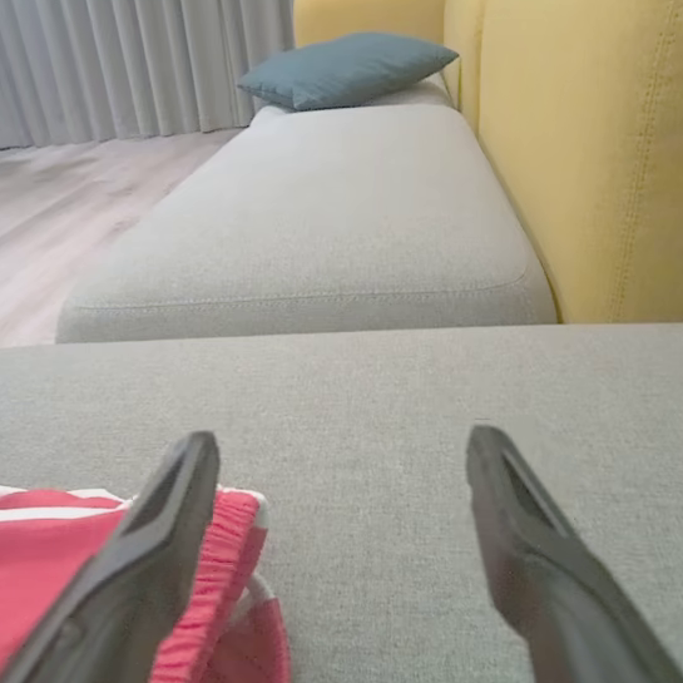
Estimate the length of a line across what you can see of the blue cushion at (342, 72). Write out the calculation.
Real size ~ 51.3 cm
Edge pixels: (256, 96), (439, 46)
Apparent size = sqrt((439 - 256)**2 + (96 - 46)**2) = 190 px
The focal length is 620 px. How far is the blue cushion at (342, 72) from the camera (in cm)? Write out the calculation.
Distance = focal length * real size / apparent size = 620 * 51.3 / 190 = 167.4 cm
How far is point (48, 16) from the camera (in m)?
3.369
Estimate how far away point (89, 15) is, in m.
3.348
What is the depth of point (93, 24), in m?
3.377
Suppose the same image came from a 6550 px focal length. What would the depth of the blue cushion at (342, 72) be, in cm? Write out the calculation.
Distance = focal length * real size / apparent size = 6550 * 51.3 / 190 = 1768.5 cm
